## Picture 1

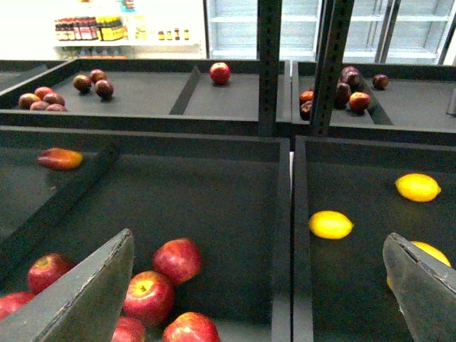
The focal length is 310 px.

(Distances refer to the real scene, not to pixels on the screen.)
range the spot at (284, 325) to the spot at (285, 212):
246 mm
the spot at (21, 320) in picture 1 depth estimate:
63 mm
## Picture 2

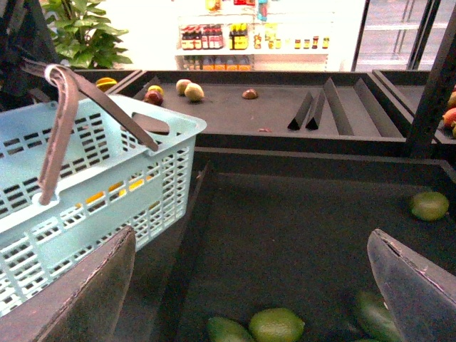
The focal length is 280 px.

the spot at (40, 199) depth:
274 mm
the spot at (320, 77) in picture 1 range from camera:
815 mm
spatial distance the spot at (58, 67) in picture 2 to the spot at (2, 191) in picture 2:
319 mm
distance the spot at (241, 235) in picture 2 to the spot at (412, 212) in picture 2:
418 mm
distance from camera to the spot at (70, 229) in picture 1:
685 mm
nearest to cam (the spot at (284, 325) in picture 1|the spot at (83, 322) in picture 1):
the spot at (83, 322) in picture 1
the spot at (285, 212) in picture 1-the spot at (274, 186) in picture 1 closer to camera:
the spot at (285, 212) in picture 1
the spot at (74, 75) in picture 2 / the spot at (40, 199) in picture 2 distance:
127 mm
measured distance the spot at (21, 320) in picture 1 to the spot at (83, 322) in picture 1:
14 mm
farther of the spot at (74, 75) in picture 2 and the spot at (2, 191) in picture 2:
the spot at (2, 191) in picture 2
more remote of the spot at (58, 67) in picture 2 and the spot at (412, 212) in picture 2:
the spot at (412, 212) in picture 2
